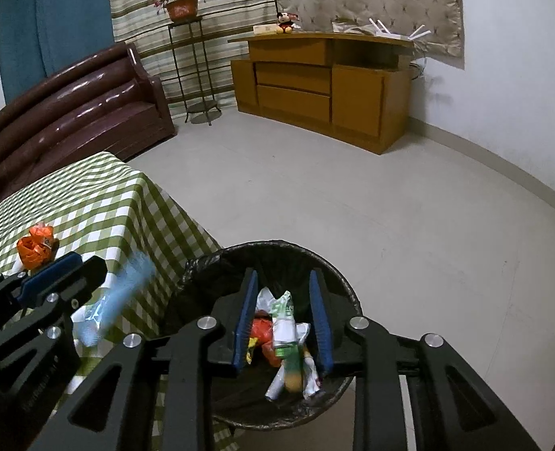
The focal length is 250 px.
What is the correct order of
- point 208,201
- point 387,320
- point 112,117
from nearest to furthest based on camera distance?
point 387,320
point 208,201
point 112,117

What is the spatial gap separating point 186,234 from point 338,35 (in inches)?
47.30

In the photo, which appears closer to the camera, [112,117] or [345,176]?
[345,176]

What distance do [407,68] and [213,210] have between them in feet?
4.460

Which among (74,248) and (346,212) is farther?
(346,212)

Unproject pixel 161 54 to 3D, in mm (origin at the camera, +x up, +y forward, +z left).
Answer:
(1512, 1657, 1053)

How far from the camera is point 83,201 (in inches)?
9.06

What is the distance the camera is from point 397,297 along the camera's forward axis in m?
0.698

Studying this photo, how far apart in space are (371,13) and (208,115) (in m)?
1.486

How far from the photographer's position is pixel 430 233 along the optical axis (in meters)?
0.860

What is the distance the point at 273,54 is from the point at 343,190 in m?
1.005

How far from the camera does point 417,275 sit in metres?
0.741

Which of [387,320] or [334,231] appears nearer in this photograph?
[387,320]

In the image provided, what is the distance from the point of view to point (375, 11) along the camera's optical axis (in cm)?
105.5

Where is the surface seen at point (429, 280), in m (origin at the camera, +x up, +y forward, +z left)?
(-0.193, 0.719, -0.514)

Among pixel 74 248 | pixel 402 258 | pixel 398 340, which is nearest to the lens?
pixel 398 340

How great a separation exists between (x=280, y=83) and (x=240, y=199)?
906 mm

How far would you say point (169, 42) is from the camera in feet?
5.248

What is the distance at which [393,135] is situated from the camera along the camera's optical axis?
133.0cm

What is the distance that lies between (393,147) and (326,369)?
154.0 cm

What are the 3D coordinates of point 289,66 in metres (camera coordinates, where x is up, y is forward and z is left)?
(0.985, 1.319, -0.070)

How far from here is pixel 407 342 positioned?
6.9 cm

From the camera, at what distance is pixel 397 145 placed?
1362 millimetres
